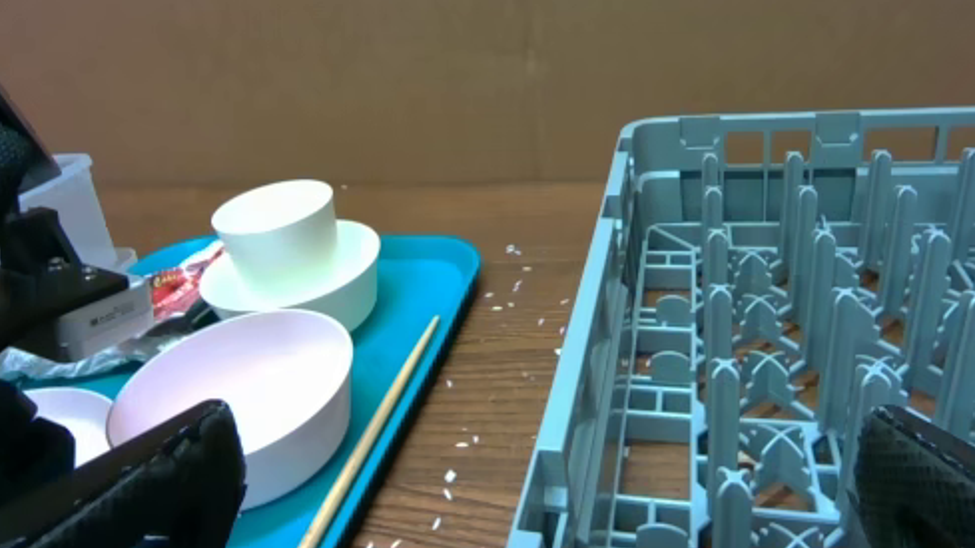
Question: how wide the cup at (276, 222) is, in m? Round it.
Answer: around 0.07 meters

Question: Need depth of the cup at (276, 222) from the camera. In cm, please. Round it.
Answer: around 40 centimeters

